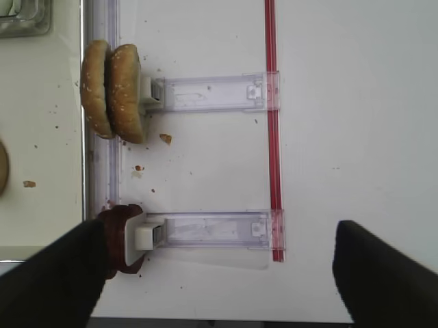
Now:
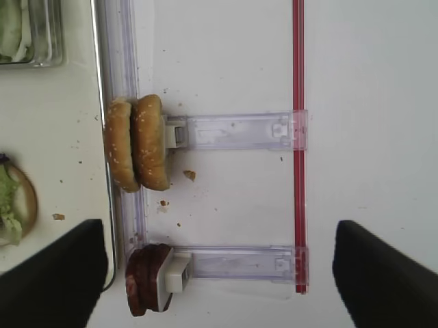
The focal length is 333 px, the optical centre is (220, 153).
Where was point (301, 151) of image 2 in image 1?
[274, 111]
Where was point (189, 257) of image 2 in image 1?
[162, 222]
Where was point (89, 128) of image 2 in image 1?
[69, 93]
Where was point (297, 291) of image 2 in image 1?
[274, 259]
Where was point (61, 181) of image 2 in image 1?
[35, 146]
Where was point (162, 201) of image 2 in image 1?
[137, 166]
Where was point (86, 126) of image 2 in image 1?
[66, 91]
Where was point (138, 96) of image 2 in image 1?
hidden
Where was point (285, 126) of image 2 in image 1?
[258, 88]
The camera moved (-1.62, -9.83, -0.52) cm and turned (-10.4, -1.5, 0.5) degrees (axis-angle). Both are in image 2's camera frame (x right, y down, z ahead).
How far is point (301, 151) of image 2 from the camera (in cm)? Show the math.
Same point in image 1: (274, 111)
Lens distortion: small
With the camera's turn undone = (274, 111) rotated by (10.4, 1.5, -0.5) degrees = (285, 47)
Shift in y = 47 - 151 = -104 px
Pixels from centre = 47 - 153 = -106 px
Depth = (focal length * move down - pixels from centre * move ahead) / shift = (333 * (-9.83) - (-106) * (-0.52)) / (-104) = (-3273.39 - 55.12) / (-104) = -3328.51 / (-104) = 32.0 cm
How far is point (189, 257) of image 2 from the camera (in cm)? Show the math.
Same point in image 1: (162, 222)
Lens distortion: small
With the camera's turn undone = (162, 222) rotated by (10.4, 1.5, -0.5) degrees = (172, 161)
Shift in y = 161 - 257 = -96 px
Pixels from centre = 161 - 153 = 8 px
Depth = (focal length * move down - pixels from centre * move ahead) / shift = (333 * (-9.83) - 8 * (-0.52)) / (-96) = (-3273.39 - (-4.16)) / (-96) = -3269.23 / (-96) = 34.1 cm
